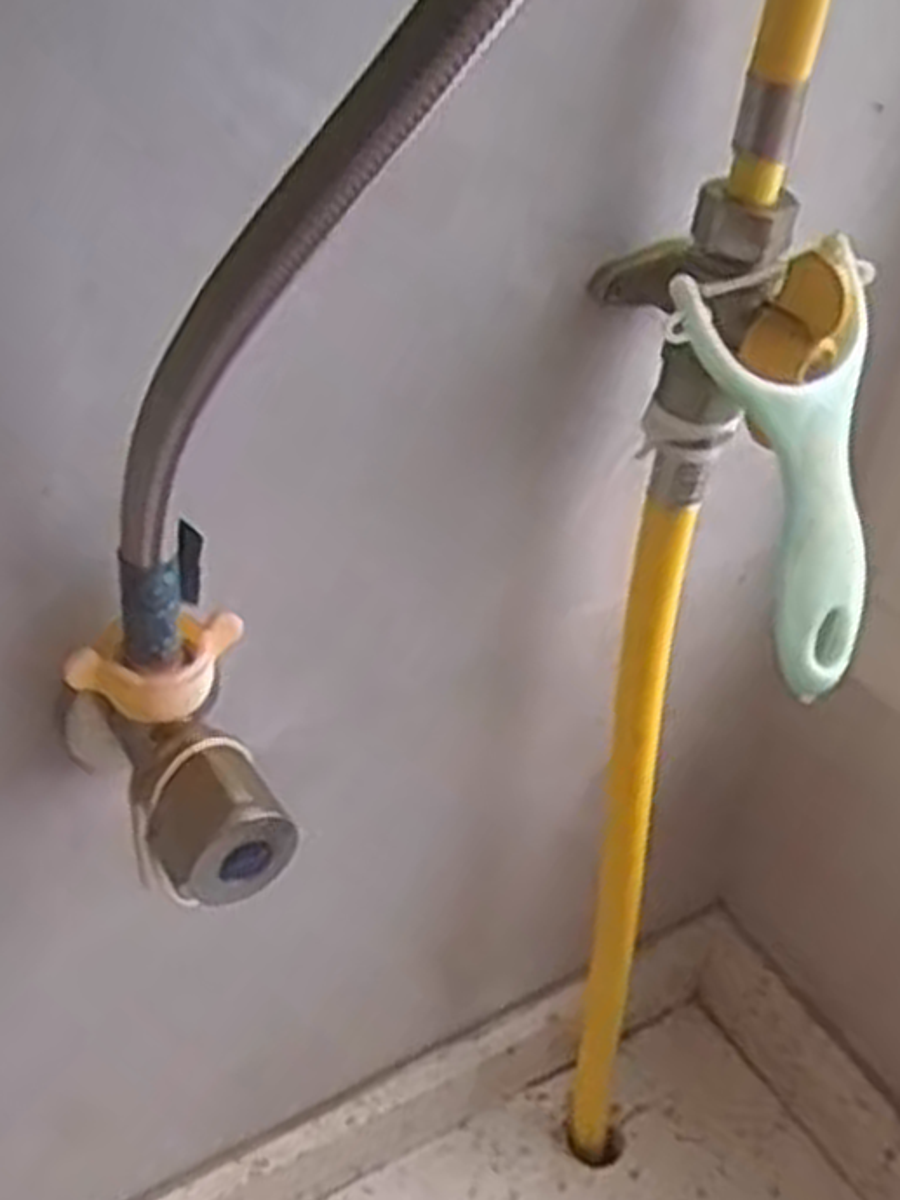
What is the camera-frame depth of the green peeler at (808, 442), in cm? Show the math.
Opposite edges: (803, 247), (803, 702)
Real span across the line of sight ≈ 12.1 cm
Span in the image = 702 - 247 = 455 px
Focal length ≈ 1380 px
Depth = focal length * real span / span in the image = 1380 * 12.1 / 455 = 36.7 cm
